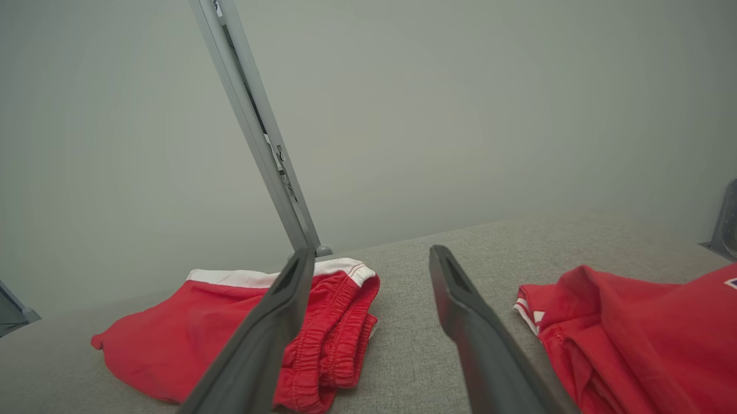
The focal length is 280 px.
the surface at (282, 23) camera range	53.3 cm
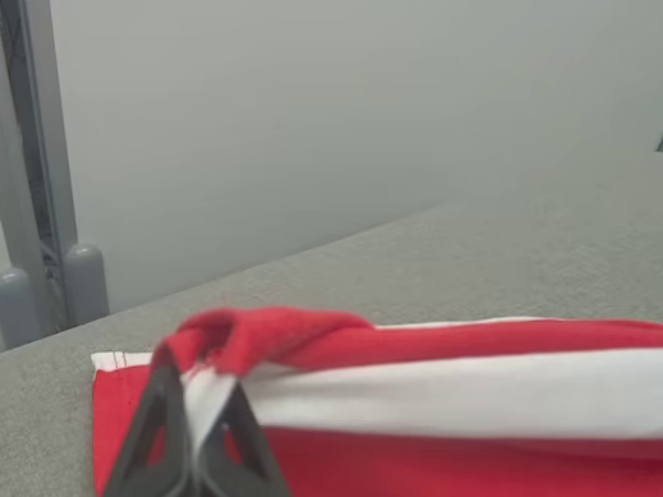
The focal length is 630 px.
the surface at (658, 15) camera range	95.9 cm
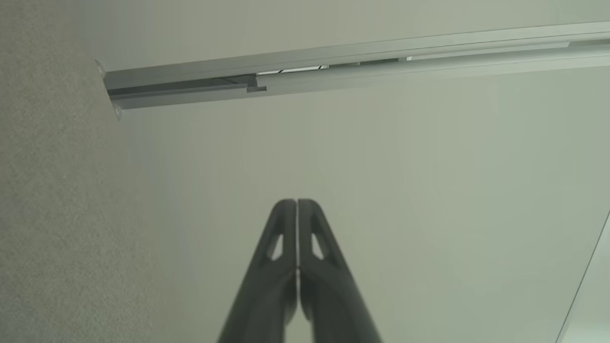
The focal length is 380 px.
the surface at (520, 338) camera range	107.8 cm
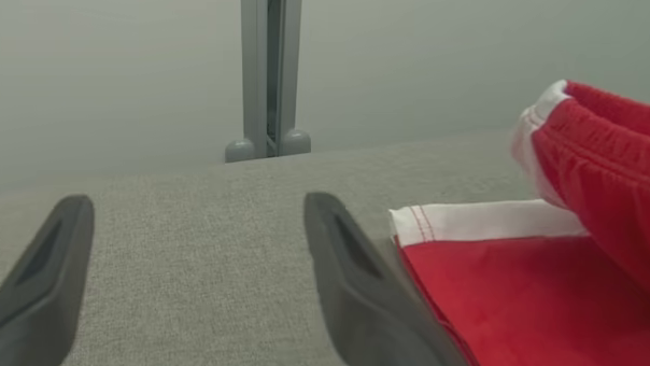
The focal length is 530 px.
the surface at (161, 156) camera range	66.2 cm
